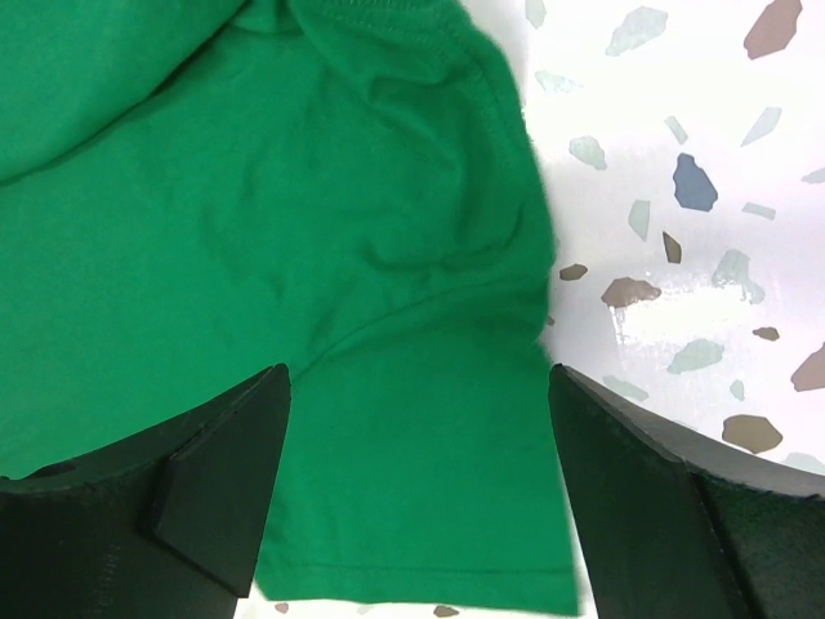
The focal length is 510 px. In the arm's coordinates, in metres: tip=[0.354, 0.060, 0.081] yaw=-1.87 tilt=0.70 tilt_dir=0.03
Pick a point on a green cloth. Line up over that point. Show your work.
Green cloth: at (297, 183)
Spot straight below the gripper: (463, 326)
Gap right in the picture ≈ -0.071 m
Gap up in the picture ≈ 0.059 m
Picture right, in the arm's axes = (cos(yaw), sin(yaw)) = (cos(-1.87), sin(-1.87)) = (-0.295, -0.956)
Picture up, in the arm's axes = (-sin(yaw), cos(yaw)) = (0.956, -0.295)
Move = gap right × picture right + gap up × picture up = -0.071 × (-0.295, -0.956) + 0.059 × (0.956, -0.295) = (0.077, 0.050) m
Target = tip + move = (0.354, 0.060) + (0.077, 0.050) = (0.431, 0.110) m
Distance to move = √(0.077² + 0.050²) = 0.092 m
Already lined up (within 0.02 m)? 0.092 ≥ 0.02, so no
